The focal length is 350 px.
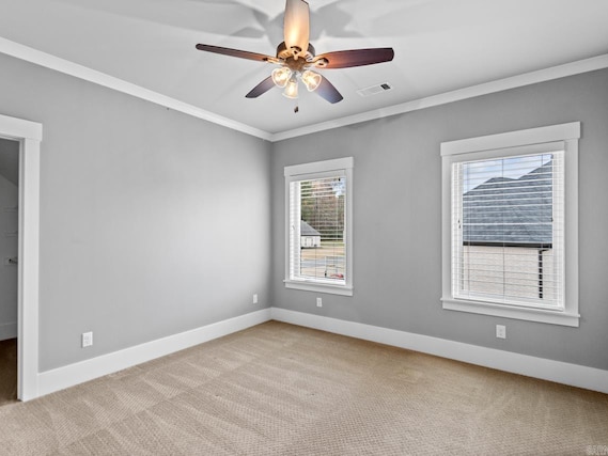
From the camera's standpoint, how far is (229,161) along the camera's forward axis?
446 cm

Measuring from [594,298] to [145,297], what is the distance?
13.4 feet

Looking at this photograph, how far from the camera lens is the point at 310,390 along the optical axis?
9.56 feet

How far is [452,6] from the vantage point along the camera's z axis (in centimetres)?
226

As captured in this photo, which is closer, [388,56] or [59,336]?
[388,56]

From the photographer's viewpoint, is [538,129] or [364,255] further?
[364,255]

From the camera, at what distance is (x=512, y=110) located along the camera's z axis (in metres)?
3.30

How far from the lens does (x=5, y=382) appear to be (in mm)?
2971

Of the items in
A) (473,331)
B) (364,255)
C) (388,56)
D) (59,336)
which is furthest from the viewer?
(364,255)

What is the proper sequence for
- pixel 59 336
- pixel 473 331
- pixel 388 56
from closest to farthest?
pixel 388 56
pixel 59 336
pixel 473 331

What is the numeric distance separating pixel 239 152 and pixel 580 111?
11.8 feet

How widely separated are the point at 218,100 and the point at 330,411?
3.20m

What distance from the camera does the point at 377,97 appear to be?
373 centimetres

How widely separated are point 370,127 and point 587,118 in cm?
202

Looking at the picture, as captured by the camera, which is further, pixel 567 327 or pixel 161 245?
pixel 161 245

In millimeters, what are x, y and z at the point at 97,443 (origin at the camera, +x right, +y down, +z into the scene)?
(-1296, 1355, 2161)

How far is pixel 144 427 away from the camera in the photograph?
7.70ft

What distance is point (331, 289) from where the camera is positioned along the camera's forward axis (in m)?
4.51

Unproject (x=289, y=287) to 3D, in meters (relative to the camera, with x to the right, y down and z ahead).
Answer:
(-0.22, 0.85, 4.94)

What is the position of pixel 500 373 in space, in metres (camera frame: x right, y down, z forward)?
(1.82, 1.35, 3.25)

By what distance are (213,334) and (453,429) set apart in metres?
2.79

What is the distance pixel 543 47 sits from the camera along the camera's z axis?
2.75 meters

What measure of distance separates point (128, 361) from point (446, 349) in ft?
10.5
